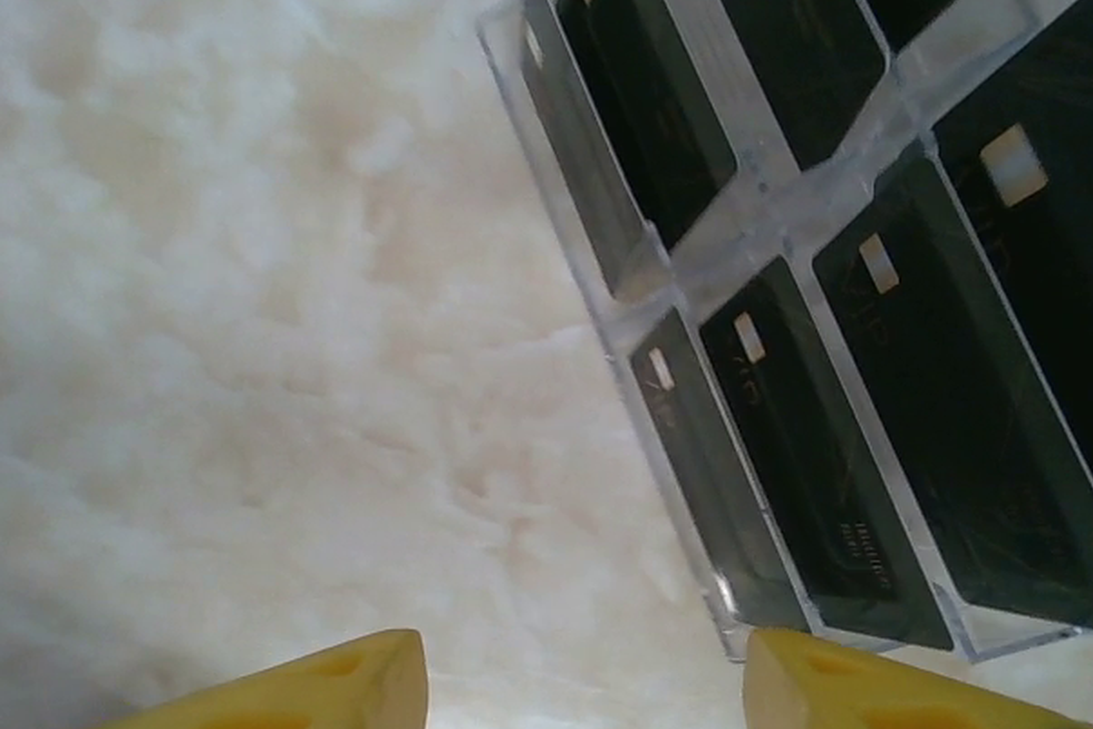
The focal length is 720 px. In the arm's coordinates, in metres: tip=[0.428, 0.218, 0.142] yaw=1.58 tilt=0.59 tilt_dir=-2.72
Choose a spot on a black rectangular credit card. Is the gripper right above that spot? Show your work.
Black rectangular credit card: at (1025, 535)
Going straight down, the gripper lands at: (692, 544)
Error right in the picture: about 0.067 m
Error up in the picture: about 0.012 m
Picture right, in the arm's axes = (cos(yaw), sin(yaw)) = (cos(1.58), sin(1.58)) = (-0.009, 1.000)
Picture up, in the arm's axes = (-sin(yaw), cos(yaw)) = (-1.000, -0.009)
Move = error right * picture right + error up * picture up = 0.067 * (-0.009, 1.000) + 0.012 * (-1.000, -0.009) = (-0.013, 0.067) m
Goal = tip + move = (0.428, 0.218) + (-0.013, 0.067) = (0.415, 0.285) m
Distance to move = sqrt((-0.013)^2 + 0.067^2) = 0.068 m
Lined up (within 0.02 m)? 0.068 >= 0.02, so no
